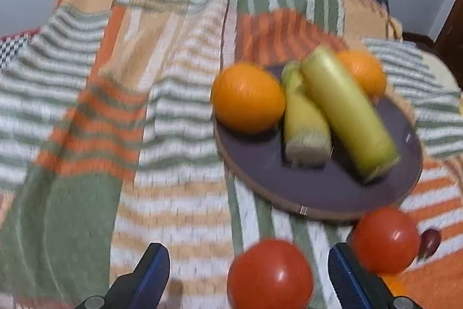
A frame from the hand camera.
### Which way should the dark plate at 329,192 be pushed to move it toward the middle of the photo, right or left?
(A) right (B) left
B

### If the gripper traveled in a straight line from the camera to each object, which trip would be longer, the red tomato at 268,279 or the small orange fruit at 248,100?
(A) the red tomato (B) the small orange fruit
B

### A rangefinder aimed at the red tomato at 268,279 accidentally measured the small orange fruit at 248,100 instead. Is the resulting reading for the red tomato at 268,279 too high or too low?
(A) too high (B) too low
A

